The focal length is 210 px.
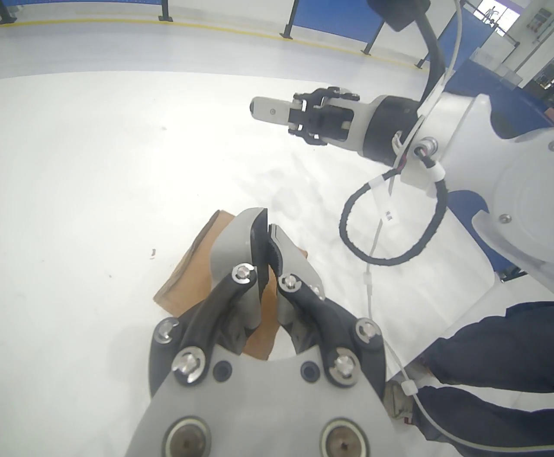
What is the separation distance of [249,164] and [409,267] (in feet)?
0.922

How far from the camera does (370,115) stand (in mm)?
167

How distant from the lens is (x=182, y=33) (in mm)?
2018

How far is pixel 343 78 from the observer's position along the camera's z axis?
2441mm

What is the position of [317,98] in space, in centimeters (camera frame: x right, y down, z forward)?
(4.4, -11.8, 18.4)

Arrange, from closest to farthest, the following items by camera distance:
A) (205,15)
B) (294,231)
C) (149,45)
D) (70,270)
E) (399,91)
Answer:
(70,270), (294,231), (149,45), (205,15), (399,91)

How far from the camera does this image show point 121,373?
0.158 meters

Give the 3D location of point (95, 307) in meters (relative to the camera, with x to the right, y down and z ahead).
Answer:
(-0.153, 0.069, 0.176)

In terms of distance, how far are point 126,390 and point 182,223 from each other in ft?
0.522

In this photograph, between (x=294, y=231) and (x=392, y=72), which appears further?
(x=392, y=72)

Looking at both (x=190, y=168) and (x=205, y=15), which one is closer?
(x=190, y=168)

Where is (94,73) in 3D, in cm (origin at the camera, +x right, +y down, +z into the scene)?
(-31.7, -28.2, 34.6)

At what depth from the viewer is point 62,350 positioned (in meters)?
0.154

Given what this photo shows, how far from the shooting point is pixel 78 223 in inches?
8.15

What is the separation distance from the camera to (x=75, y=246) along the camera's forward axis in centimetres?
19.5

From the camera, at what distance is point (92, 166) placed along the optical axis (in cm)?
24.5

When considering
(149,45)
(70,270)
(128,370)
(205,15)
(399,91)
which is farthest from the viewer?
(399,91)

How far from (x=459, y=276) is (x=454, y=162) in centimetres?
28.4

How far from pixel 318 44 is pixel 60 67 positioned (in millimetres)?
3085

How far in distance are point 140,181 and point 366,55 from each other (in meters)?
4.426

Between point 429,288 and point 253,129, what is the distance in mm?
375

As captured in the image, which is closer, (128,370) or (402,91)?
(128,370)

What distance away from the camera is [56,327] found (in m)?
0.160
